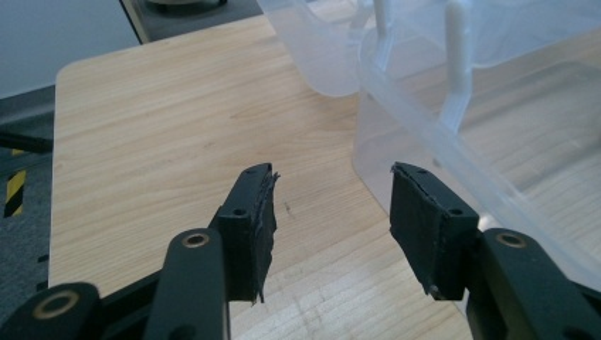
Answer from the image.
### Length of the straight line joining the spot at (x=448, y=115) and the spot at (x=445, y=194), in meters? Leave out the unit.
0.079

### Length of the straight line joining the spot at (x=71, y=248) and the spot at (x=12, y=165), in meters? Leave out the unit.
1.162

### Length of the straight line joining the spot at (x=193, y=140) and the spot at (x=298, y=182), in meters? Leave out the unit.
0.109

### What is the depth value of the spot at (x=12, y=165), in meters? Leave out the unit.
1.043

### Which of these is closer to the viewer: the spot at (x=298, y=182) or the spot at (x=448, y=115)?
spot at (x=448, y=115)

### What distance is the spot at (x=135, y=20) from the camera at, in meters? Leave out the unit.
1.178

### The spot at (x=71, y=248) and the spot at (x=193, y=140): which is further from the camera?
spot at (x=193, y=140)

